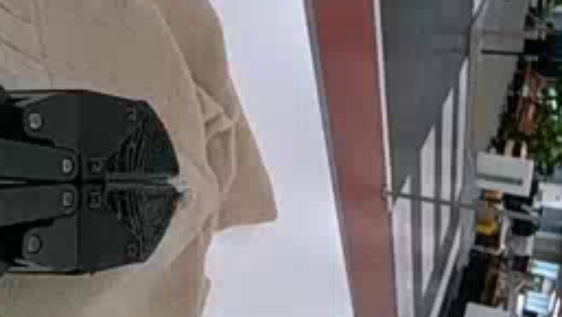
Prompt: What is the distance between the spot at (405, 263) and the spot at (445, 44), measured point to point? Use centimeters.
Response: roughly 240 cm

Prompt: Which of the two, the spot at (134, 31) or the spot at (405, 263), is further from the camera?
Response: the spot at (405, 263)

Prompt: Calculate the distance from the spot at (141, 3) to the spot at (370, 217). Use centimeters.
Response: roughly 339 cm

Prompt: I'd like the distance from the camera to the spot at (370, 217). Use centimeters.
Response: roughly 358 cm

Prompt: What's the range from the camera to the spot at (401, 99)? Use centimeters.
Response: roughly 388 cm

